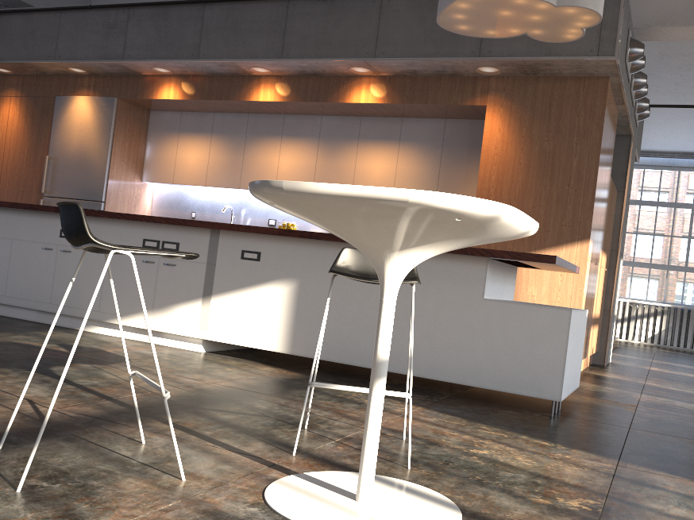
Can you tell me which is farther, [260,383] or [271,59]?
[271,59]

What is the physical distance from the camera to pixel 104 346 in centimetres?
500

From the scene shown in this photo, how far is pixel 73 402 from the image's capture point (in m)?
3.16

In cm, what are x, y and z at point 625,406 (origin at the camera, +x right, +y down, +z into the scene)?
(201, 106, 497)

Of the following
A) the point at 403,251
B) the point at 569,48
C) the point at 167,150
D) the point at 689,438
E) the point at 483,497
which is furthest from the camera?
the point at 167,150

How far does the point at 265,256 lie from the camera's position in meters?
5.01

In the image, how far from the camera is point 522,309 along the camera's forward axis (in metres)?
4.22

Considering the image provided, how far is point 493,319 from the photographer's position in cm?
429

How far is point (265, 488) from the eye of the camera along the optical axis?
7.38 ft

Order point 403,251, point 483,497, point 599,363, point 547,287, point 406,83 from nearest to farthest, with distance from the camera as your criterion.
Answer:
point 403,251
point 483,497
point 547,287
point 406,83
point 599,363

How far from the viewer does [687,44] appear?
8.36m

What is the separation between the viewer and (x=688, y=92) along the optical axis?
33.4 ft

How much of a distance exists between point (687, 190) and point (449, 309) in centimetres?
1178

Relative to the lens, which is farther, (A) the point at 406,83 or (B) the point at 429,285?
(A) the point at 406,83

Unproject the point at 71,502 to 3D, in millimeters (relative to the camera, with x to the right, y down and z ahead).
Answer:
(-754, 664, 1959)

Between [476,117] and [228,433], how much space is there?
5024 mm

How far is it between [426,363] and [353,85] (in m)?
3.68

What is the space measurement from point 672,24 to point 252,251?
4.49 m

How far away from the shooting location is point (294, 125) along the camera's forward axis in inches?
318

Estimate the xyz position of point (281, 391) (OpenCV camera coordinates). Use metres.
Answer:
(-0.37, 0.75, 4.00)

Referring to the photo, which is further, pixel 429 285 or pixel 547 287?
pixel 547 287

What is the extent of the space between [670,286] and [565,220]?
30.6ft

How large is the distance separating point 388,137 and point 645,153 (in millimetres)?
8888
